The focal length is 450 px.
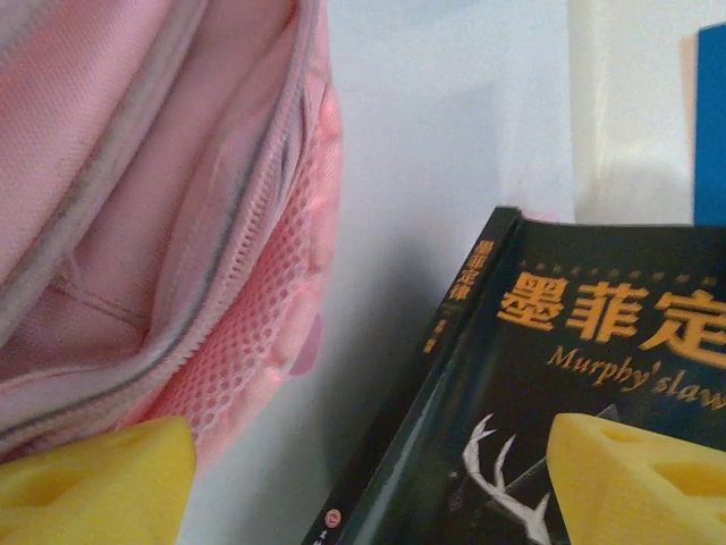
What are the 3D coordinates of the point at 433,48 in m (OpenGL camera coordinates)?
(0.045, 0.143, -0.286)

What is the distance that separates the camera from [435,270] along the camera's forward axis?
29.3 cm

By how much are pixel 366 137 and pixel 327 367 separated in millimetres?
120

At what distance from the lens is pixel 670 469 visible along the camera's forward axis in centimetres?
7.0

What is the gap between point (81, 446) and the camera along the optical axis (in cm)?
7.6

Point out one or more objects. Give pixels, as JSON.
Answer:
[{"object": "backpack", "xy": [136, 227]}, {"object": "emblem book", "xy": [567, 375]}]

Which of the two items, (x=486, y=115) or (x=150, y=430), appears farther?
(x=486, y=115)

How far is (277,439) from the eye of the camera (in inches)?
7.52

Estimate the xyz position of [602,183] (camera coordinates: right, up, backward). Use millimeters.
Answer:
(328, 119, -608)

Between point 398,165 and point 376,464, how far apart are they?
0.538ft

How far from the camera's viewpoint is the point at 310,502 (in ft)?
0.682

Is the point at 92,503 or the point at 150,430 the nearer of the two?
the point at 92,503

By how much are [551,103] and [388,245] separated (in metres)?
0.356

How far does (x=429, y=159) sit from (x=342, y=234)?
97 millimetres

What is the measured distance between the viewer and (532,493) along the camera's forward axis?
0.498ft

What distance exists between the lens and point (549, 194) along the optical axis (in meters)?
0.493

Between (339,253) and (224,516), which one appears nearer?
(224,516)

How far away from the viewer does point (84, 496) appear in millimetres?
62
